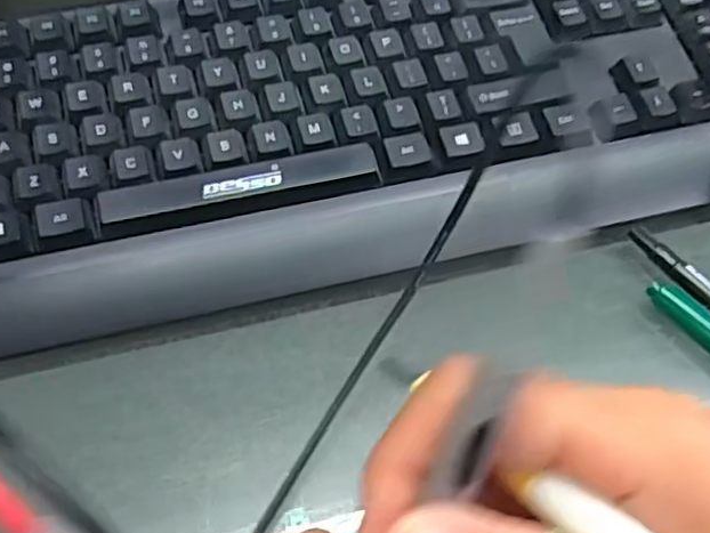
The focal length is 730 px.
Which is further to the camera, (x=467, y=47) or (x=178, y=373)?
(x=467, y=47)

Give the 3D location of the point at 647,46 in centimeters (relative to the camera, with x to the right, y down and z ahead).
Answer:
(13.5, -10.1, 35.1)

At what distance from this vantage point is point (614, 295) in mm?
308

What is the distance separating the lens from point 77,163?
0.979 ft

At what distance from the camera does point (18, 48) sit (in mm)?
325

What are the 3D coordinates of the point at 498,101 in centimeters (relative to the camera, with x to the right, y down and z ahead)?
(6.2, -7.1, 32.8)

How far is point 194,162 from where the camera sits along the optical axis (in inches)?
11.90

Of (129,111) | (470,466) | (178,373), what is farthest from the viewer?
(129,111)

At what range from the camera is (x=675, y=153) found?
333mm

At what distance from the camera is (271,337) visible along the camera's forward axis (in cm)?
29.4

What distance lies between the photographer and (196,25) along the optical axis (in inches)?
13.29

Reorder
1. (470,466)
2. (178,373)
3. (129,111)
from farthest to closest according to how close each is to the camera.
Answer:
(129,111) > (178,373) > (470,466)

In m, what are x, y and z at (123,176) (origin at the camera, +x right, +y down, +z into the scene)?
(-0.093, -0.035, 0.296)

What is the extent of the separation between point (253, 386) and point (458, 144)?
133 mm

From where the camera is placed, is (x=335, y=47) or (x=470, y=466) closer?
(x=470, y=466)

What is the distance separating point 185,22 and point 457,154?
0.137 meters

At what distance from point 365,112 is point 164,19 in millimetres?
103

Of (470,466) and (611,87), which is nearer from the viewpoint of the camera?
(470,466)

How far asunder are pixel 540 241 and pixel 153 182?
164 millimetres

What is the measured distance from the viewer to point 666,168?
331mm

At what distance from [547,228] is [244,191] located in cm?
13.0

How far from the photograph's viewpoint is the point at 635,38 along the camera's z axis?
35.6cm

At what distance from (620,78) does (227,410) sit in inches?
9.03
